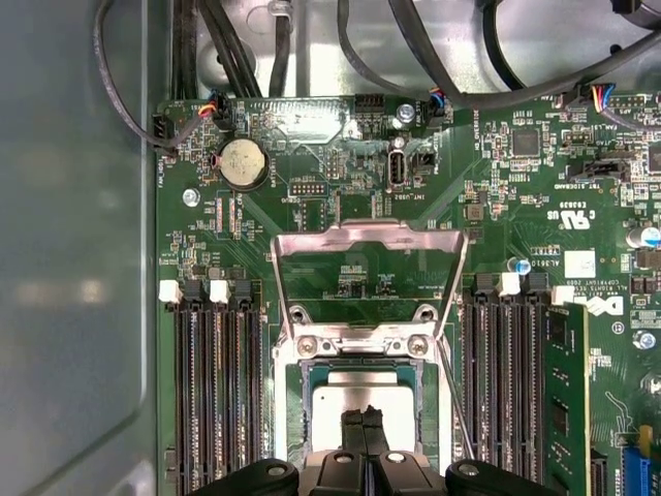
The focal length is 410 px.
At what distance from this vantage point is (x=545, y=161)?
0.18 meters

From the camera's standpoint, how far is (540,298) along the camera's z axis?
0.539 ft

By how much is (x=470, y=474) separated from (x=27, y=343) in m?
0.12

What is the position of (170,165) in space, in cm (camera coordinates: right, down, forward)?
(-7.0, -3.9, 18.1)

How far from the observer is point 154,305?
0.18m

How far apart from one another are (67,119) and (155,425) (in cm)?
12.9

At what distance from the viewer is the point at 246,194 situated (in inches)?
7.09

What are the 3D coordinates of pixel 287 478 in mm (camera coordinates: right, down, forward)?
(-9, 51, 93)

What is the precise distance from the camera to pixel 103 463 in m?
0.14

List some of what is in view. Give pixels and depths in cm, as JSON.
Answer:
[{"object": "coin battery", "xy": [241, 163], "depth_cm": 17.4}, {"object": "cpu cover", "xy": [367, 239], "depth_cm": 12.6}]

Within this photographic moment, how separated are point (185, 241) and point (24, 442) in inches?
3.66

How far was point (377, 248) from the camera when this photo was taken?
0.575 feet

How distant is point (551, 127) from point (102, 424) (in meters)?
0.21

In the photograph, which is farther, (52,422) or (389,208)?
(389,208)

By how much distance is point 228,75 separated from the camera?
19.3cm

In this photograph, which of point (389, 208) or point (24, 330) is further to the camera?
point (389, 208)

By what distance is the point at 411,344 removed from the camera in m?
0.17

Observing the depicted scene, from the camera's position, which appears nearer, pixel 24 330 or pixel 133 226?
pixel 24 330
